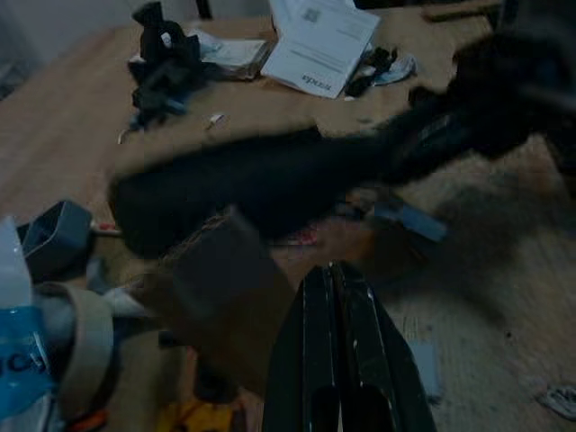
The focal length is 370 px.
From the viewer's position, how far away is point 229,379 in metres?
0.230

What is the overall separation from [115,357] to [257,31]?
493mm

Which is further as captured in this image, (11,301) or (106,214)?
(106,214)

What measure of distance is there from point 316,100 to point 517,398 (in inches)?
13.32

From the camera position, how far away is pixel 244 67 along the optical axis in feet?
1.508

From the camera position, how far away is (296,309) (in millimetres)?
86

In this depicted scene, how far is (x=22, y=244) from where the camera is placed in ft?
0.974

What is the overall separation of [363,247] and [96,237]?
0.768 ft

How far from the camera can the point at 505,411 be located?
202 mm

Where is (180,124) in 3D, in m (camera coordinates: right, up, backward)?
(-0.128, 0.106, -0.422)

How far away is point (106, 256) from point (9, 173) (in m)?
0.196

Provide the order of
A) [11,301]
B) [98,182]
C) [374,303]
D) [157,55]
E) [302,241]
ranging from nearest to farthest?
[374,303] < [11,301] < [302,241] < [98,182] < [157,55]

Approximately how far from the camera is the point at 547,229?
10.84 inches

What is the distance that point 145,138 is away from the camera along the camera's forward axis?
41.3 cm

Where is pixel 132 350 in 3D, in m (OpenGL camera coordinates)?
(-0.110, -0.094, -0.252)

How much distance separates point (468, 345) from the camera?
22.7 cm

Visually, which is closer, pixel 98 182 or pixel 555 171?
pixel 555 171

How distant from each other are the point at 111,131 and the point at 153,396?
0.319m

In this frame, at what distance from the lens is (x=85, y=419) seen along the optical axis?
0.222 metres

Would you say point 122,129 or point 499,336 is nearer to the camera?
point 499,336

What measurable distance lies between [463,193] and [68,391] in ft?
1.036

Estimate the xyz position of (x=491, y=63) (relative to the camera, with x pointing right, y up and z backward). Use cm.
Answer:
(11.1, 8.4, -19.8)

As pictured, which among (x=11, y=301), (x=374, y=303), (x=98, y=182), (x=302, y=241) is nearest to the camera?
(x=374, y=303)
